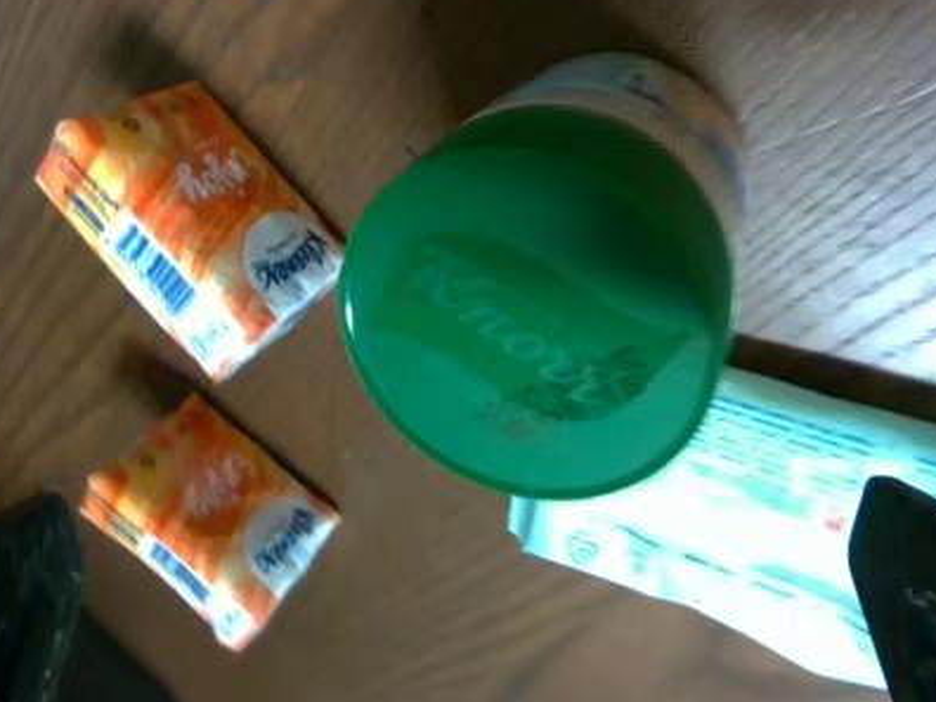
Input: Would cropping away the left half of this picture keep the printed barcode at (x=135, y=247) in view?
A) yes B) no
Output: B
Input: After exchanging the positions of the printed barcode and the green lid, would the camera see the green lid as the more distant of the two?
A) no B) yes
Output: B
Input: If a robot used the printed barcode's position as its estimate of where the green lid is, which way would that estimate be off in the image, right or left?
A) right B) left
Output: B
